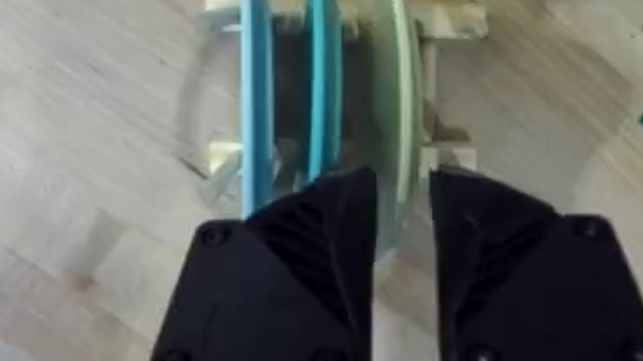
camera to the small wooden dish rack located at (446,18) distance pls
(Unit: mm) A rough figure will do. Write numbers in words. two hundred seventy-eight millimetres
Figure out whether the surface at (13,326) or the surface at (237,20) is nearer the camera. the surface at (237,20)
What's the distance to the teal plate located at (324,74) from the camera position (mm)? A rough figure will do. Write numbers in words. two hundred fourteen millimetres
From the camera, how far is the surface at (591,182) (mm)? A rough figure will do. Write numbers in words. three hundred thirteen millimetres
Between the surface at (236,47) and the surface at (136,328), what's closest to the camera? the surface at (236,47)
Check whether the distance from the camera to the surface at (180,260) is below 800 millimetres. yes
